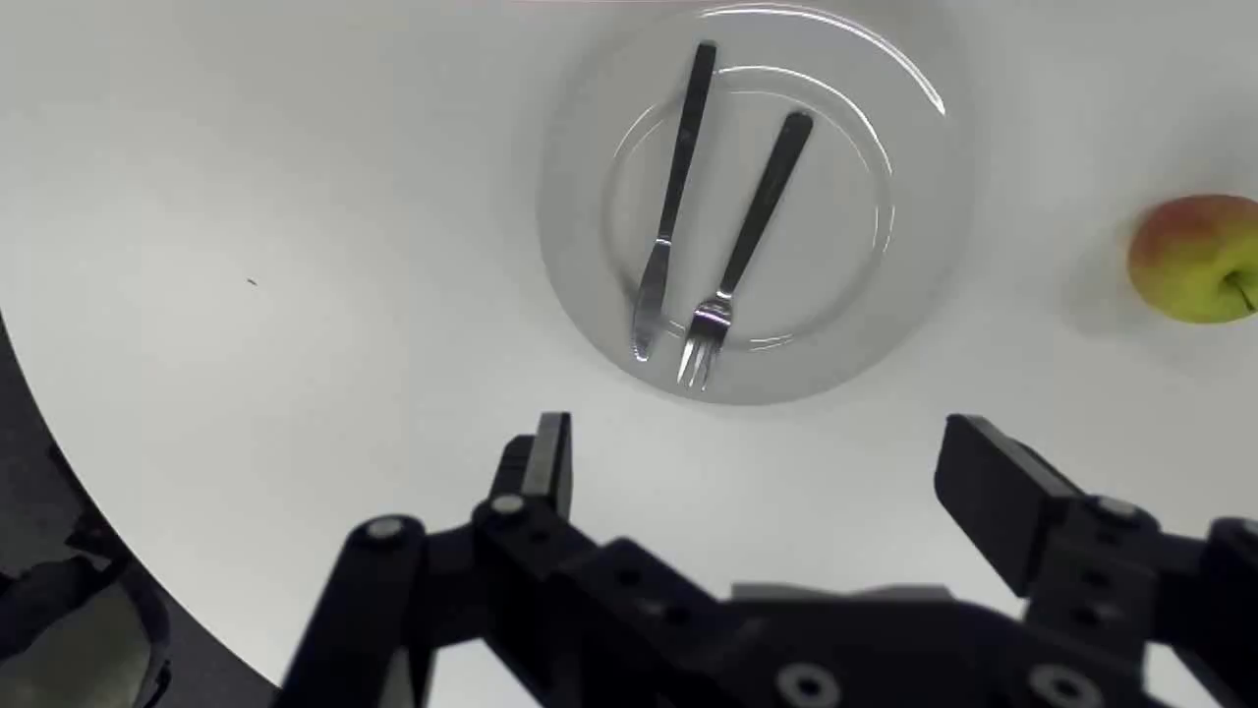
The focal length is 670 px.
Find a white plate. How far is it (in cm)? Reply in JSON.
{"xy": [858, 252], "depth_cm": 42.4}
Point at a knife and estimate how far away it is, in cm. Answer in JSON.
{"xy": [649, 306], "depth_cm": 45.2}
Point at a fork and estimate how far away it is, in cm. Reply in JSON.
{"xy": [714, 313], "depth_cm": 45.7}
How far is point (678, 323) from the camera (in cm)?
47.0
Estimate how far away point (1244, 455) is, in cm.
46.2
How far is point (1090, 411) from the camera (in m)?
0.465
